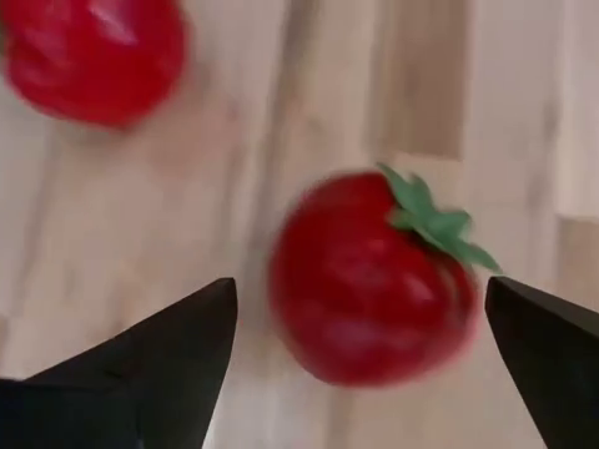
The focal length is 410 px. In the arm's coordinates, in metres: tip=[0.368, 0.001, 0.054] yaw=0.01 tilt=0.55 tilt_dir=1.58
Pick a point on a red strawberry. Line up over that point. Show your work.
Red strawberry: pixel (371, 296)
Where the gripper would land: (370, 294)
Error right in the image ≈ 0.000 m
Error up in the image ≈ -0.001 m
Image right, in the arm's axes = (cos(yaw), sin(yaw)) = (cos(0.01), sin(0.01)) = (1.000, 0.010)
Image up, in the arm's axes = (-sin(yaw), cos(yaw)) = (-0.010, 1.000)
Move = error right × image right + error up × image up = 0.000 × (1.000, 0.010) + (-0.001) × (-0.010, 1.000) = (0.000, -0.001) m
New position = tip + move = (0.368, 0.001) + (0.000, -0.001) = (0.368, 0.000) m
Distance to move = √(0.000² + (-0.001)²) = 0.001 m
Lined up to begin with (within 0.02 m)? 0.001 < 0.02, so yes
